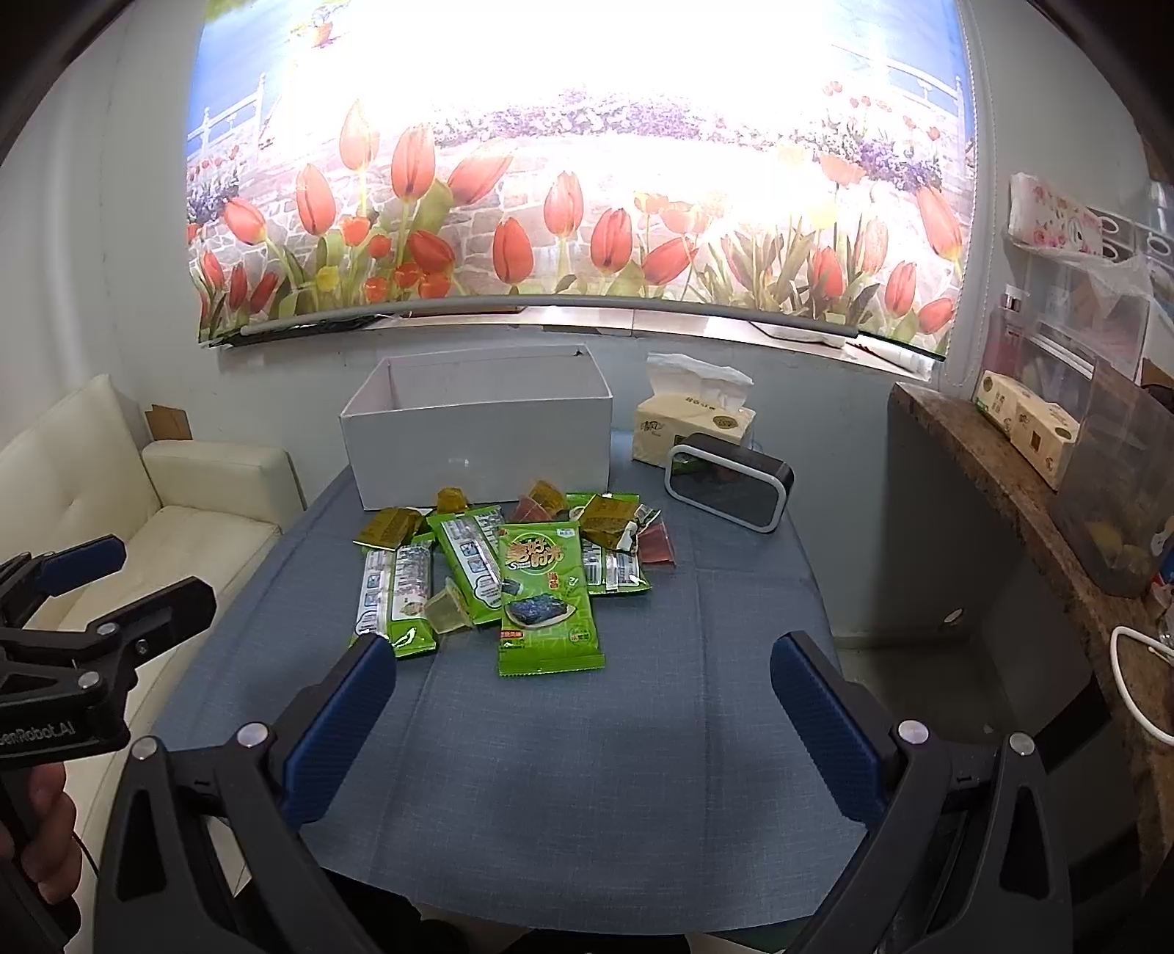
Can I get the width of the front-up seaweed packet at (548, 627)?

67 millimetres

Depth of the front-up seaweed packet at (548, 627) from the viewer?

328 millimetres

checking depth order, the white box at (486, 422) or the tissue box at (666, 419) nearer the camera?

the white box

What's the as-the-crow-flies distance from the tissue box at (666, 419) to the front-up seaweed packet at (548, 627)?

299 millimetres

